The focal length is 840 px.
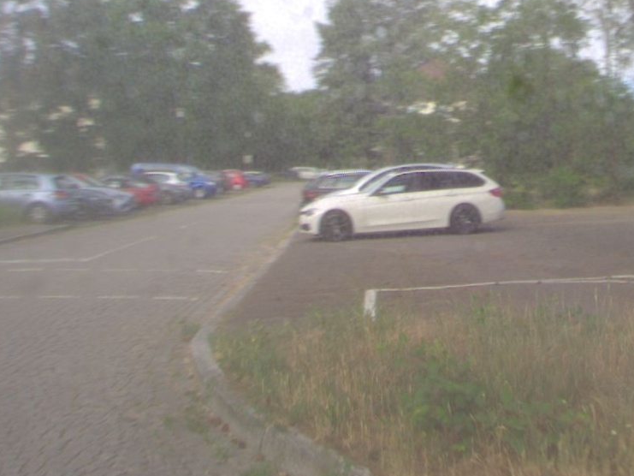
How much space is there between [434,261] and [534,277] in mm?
2699

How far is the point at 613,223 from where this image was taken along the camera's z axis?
19248 millimetres

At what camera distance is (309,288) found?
35.9 ft

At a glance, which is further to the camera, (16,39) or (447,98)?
(16,39)

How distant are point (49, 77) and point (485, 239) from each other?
212 feet

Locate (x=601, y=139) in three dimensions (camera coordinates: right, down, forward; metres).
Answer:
(9.15, -3.04, 26.02)

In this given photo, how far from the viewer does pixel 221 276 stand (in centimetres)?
1321

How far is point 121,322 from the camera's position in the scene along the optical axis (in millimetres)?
8996

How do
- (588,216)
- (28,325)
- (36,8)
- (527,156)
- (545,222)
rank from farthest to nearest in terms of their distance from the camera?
(36,8) > (527,156) > (588,216) > (545,222) > (28,325)

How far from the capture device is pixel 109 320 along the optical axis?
29.7ft

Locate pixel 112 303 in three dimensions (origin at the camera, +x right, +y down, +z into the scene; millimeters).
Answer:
(-2292, 700, 10246)

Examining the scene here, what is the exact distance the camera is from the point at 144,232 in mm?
21607

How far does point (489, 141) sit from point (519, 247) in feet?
36.0

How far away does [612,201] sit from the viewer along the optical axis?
27.2 metres

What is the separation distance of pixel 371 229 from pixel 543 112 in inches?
571

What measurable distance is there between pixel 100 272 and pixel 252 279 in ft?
7.99

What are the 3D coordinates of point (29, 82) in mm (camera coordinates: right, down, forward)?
(-23399, -12512, 73278)

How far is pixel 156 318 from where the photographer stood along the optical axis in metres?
9.26

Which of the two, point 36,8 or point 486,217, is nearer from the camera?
point 486,217

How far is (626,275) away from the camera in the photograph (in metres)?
10.7

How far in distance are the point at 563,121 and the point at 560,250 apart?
39.7ft

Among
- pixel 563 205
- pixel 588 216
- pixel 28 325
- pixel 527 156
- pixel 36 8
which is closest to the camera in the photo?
pixel 28 325

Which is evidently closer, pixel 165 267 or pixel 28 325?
pixel 28 325
